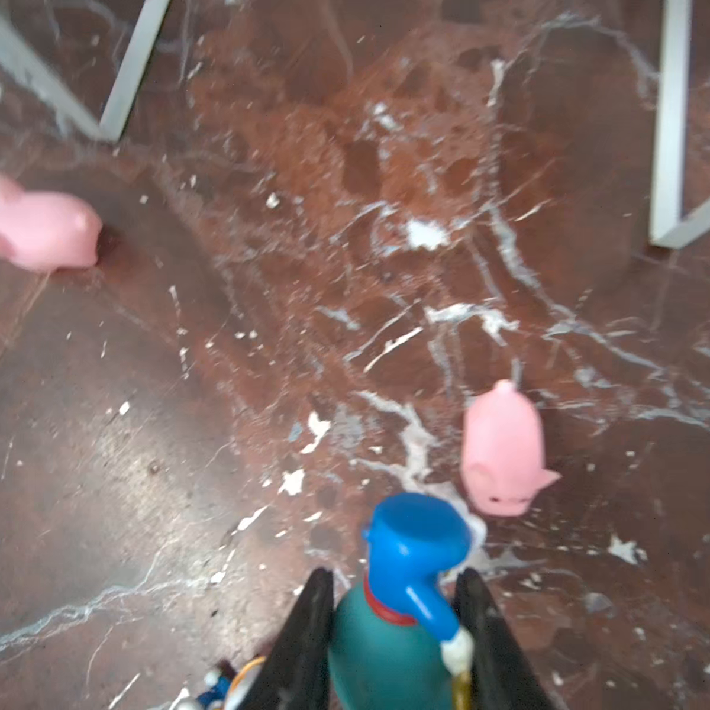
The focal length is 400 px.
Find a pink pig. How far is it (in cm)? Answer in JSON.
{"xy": [507, 474], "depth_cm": 15.1}
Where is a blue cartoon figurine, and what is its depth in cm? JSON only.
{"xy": [401, 646], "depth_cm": 7.6}
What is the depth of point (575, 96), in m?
0.212
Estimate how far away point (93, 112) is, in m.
0.212
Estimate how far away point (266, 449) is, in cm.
17.7
